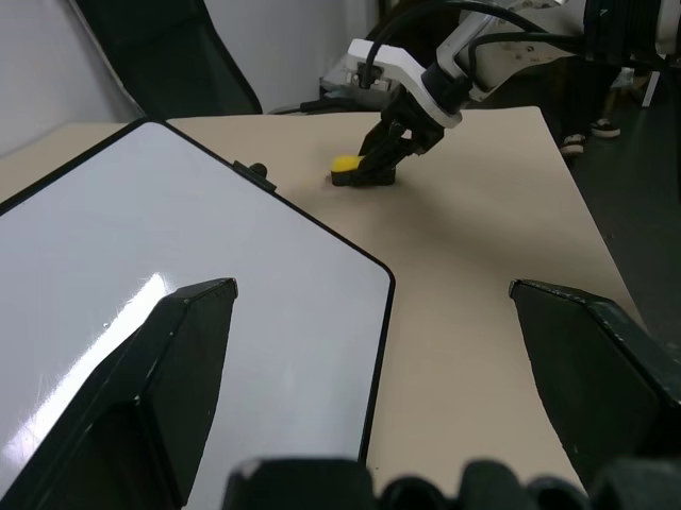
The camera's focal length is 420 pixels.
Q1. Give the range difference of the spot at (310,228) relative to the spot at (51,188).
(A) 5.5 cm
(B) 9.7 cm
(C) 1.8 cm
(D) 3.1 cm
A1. B

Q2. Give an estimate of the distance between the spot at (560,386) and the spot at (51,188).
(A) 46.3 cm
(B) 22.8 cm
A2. B

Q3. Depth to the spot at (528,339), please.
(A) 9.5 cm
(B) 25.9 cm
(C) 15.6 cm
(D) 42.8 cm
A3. A

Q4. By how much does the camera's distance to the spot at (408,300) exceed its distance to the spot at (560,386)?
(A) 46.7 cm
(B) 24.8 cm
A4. B

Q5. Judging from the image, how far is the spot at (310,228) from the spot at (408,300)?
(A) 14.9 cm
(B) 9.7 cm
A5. B

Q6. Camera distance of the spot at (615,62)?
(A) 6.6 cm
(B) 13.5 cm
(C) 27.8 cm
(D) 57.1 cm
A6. C

